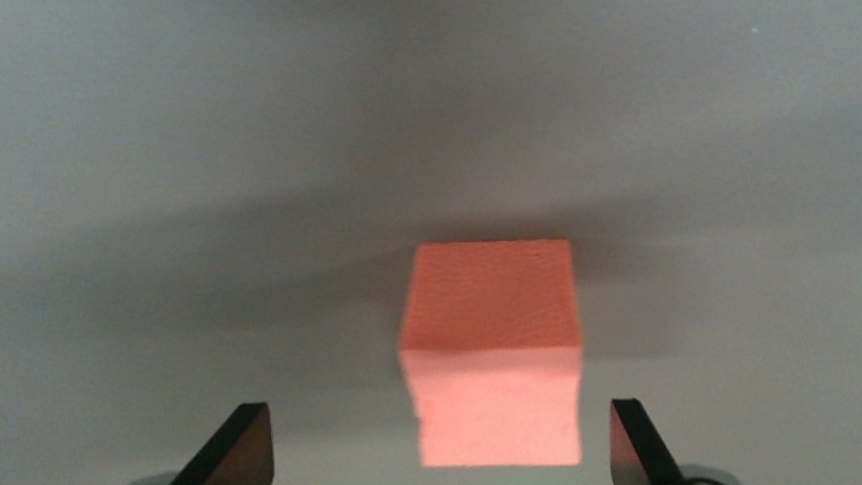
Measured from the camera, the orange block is 8 inches away.
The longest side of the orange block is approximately 3 inches.
